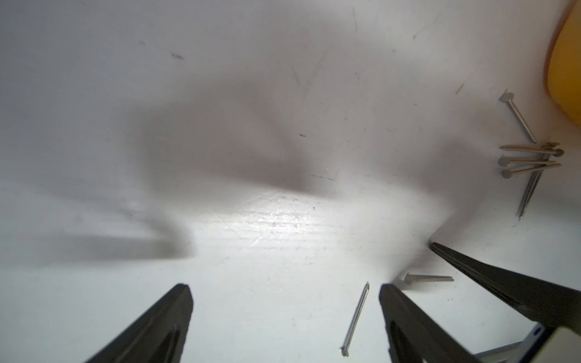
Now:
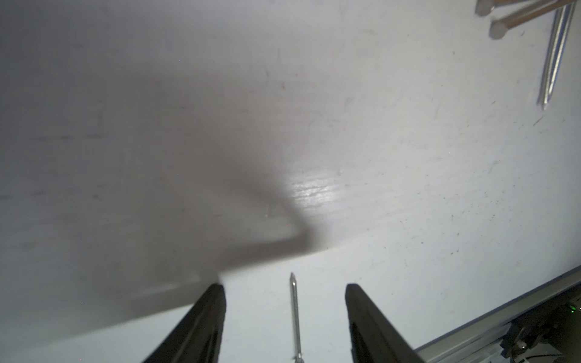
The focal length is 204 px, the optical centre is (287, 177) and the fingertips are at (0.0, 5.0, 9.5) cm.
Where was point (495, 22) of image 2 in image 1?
[506, 170]
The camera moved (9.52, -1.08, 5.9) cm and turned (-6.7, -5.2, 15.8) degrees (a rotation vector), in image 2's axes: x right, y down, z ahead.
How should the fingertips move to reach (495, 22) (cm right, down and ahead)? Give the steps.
Same point in image 1: (506, 170)
Lens distortion: small, but non-square pixels can throw off triangulation
Depth by eye ≈ 9.6 cm
Right of the camera ≈ 9.8 cm
Down from the camera ≈ -6.9 cm
From the fingertips = (right, down, depth) − fingertips = (9.8, -6.9, 9.6) − (0.0, 5.0, 9.5) = (9.8, -11.9, 0.1) cm
Between the fingers? no
